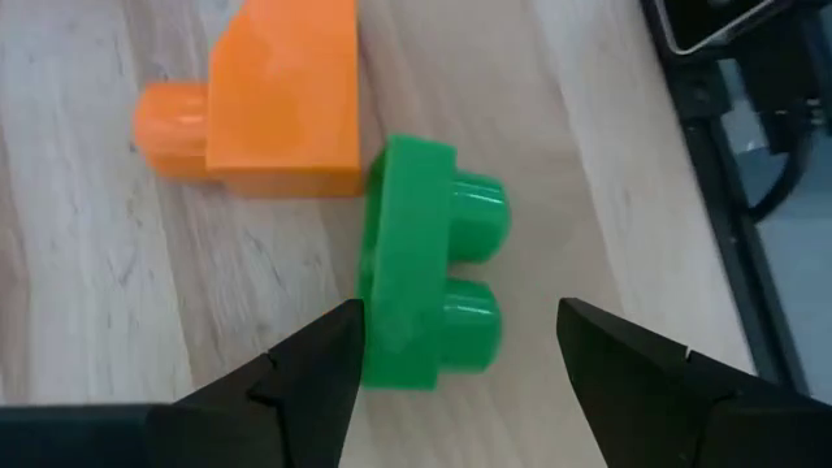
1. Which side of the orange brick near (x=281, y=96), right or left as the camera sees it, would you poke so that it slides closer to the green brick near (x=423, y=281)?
left
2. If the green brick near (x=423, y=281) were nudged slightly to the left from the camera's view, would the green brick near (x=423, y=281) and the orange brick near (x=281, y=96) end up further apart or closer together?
closer together
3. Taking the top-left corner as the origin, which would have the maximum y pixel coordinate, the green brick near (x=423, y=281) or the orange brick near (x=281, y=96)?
the green brick
